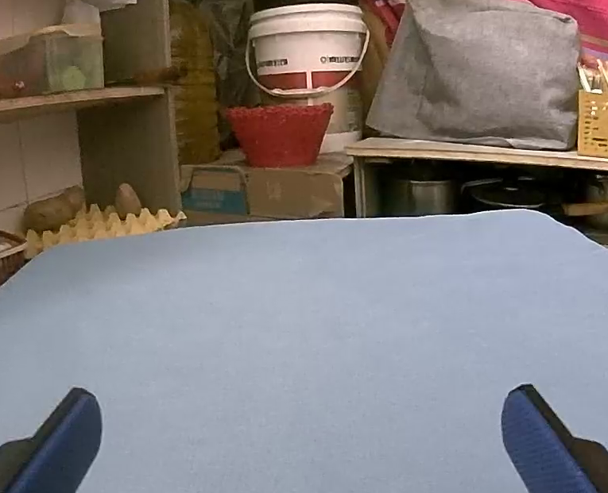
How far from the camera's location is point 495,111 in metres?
0.951

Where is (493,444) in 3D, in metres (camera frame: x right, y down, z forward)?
(0.102, 0.107, 0.235)

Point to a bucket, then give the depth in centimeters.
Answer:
(310,51), 109.9 centimeters

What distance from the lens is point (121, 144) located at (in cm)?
99.0

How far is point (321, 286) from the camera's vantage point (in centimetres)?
46.4

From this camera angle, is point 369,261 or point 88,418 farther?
point 369,261

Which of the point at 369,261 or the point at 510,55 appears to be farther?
the point at 510,55

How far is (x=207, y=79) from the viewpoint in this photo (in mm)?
1127

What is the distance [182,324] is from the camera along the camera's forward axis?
397 mm

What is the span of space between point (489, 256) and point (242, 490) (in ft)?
1.290

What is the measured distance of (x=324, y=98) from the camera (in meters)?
1.135

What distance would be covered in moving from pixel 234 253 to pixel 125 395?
0.274 metres

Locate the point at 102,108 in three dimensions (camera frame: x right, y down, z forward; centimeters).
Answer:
(-44.1, -30.5, 98.4)

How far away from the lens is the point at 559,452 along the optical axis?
0.258ft

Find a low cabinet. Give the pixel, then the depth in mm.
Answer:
(520, 186), 1007 mm

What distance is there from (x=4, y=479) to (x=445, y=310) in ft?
1.223

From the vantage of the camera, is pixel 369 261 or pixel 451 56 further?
pixel 451 56

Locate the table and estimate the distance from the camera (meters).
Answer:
(298, 344), 0.359 meters

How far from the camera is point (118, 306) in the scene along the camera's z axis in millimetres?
440

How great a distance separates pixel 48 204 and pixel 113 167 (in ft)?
0.616
